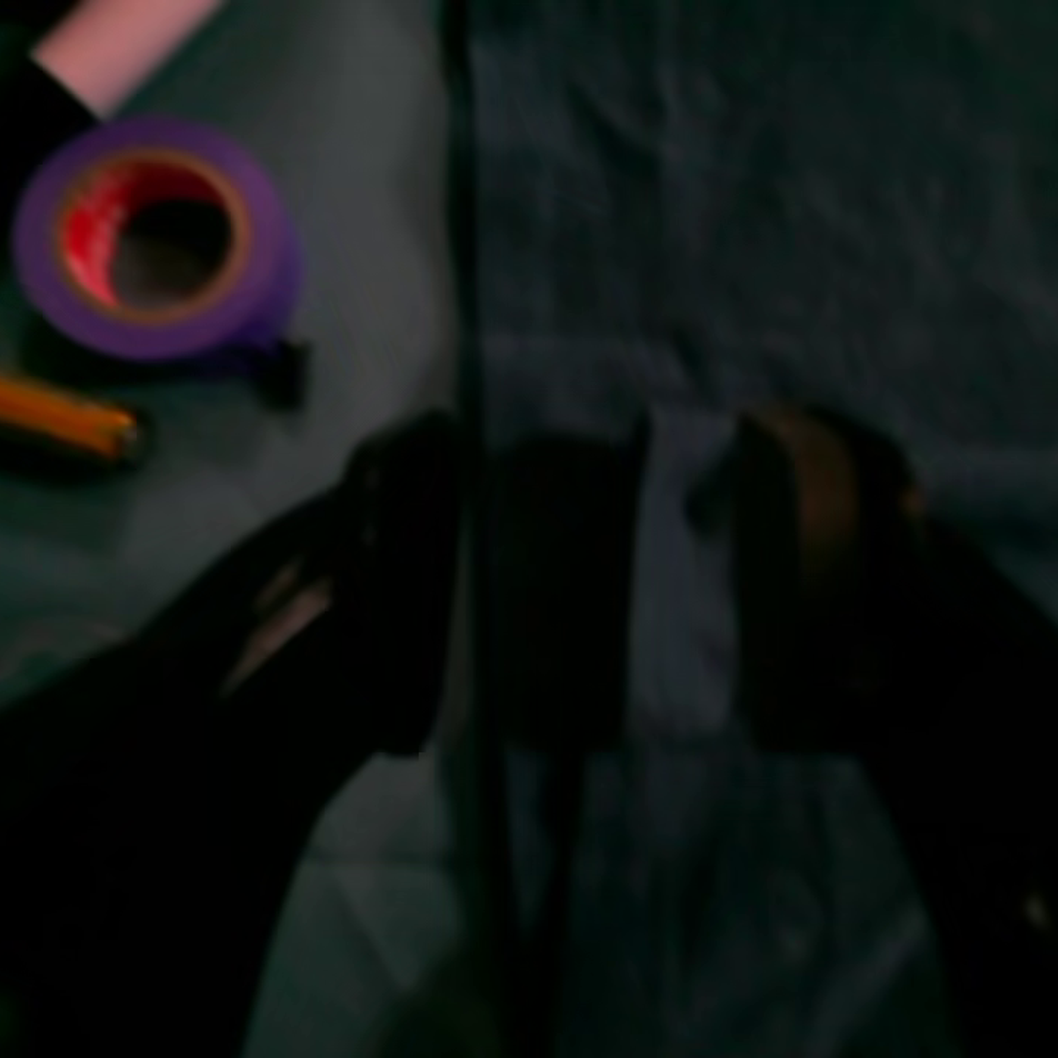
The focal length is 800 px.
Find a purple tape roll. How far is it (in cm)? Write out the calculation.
Position in the image: (140, 163)
Edge pixels: (13, 252), (292, 226)
Span in pixels = √((292 − 13)² + (252 − 226)²) = 280 px
Real span ≈ 5.6 cm
Distance from the camera = focal length × real span ÷ span in pixels = 800 × 5.6 ÷ 280 = 16.0 cm
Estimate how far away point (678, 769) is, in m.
0.170
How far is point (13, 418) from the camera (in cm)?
16.2
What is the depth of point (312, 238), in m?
0.181
